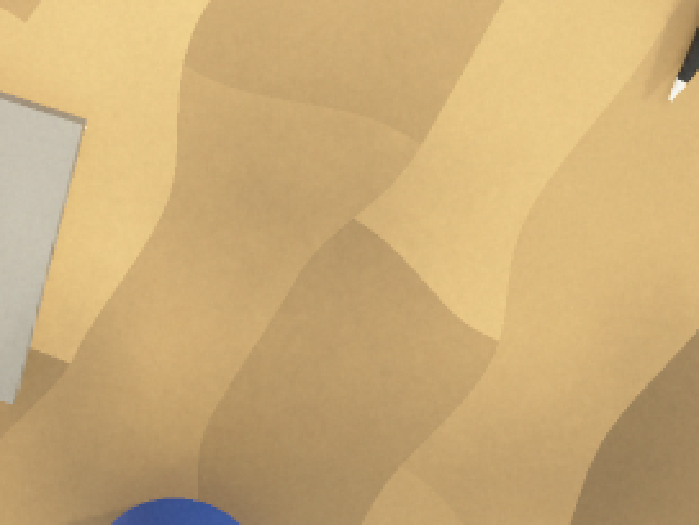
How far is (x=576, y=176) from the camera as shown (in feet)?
0.843

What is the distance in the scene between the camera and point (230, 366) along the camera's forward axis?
277 mm

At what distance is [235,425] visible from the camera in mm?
283

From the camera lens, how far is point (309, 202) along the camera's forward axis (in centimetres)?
26.1

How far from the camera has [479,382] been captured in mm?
277

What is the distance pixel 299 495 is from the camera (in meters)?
0.290

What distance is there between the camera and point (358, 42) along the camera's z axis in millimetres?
247
